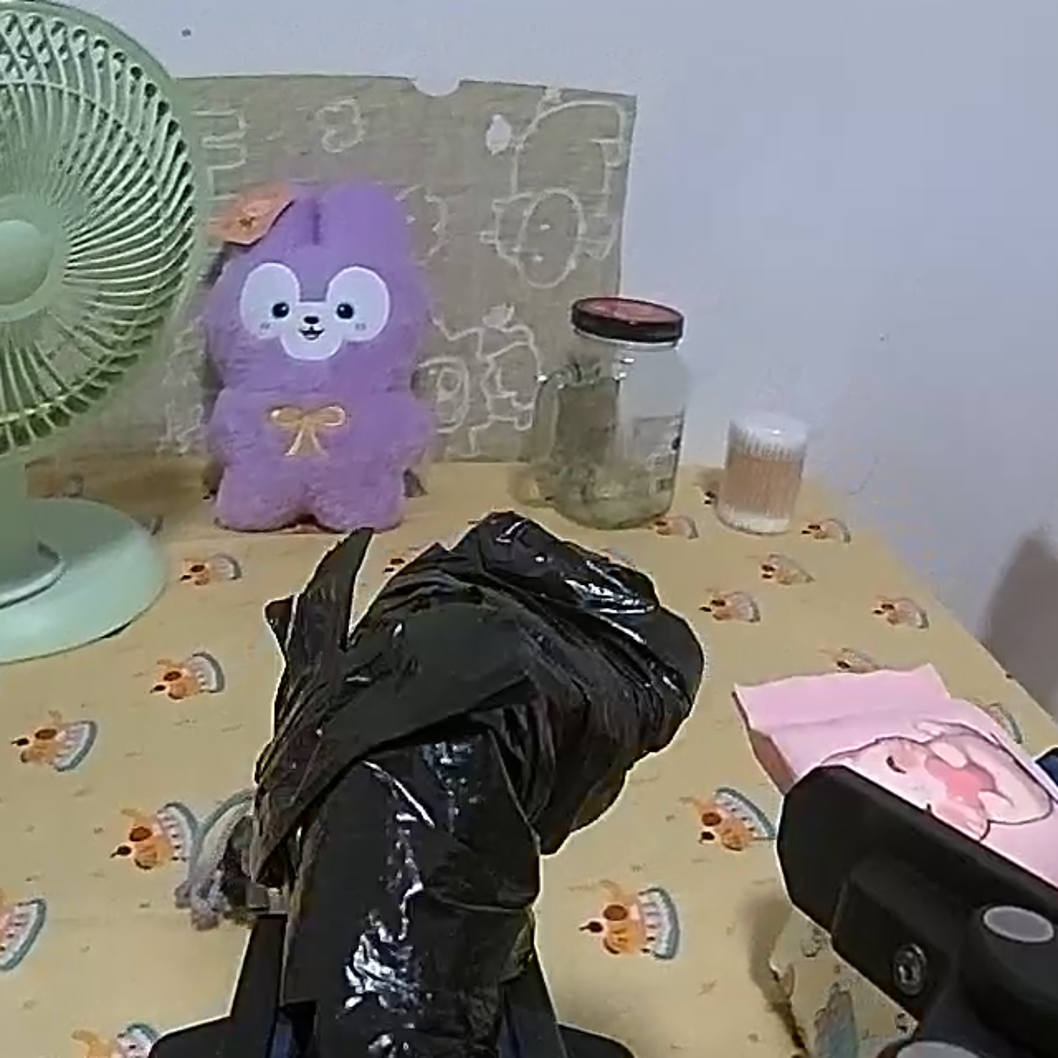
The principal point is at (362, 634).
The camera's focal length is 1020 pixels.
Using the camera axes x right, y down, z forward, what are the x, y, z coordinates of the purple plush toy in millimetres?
(-37, -220, 584)
